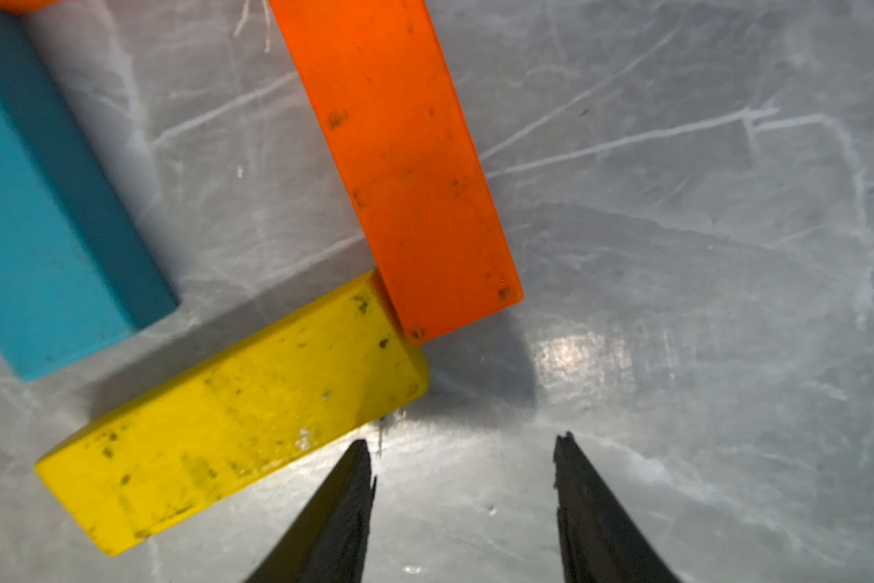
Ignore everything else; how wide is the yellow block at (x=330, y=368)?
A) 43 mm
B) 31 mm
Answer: B
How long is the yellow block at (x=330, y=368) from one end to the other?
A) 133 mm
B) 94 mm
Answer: B
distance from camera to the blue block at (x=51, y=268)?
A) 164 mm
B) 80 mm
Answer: B
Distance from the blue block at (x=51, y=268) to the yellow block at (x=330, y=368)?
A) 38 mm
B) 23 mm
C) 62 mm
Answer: C
